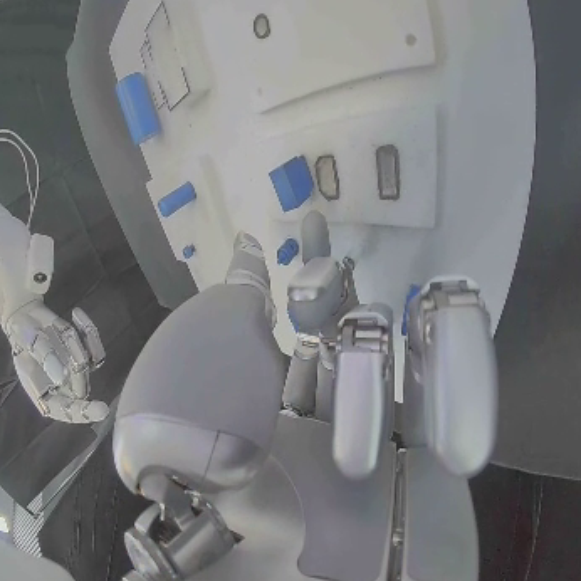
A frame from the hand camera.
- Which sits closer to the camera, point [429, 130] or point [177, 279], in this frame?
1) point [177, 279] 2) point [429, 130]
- 2)
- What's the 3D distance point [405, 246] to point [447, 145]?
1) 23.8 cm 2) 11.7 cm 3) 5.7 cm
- 3)
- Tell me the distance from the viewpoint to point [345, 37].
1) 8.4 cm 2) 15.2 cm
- 1)
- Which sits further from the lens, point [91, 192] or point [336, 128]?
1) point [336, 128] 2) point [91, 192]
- 2)
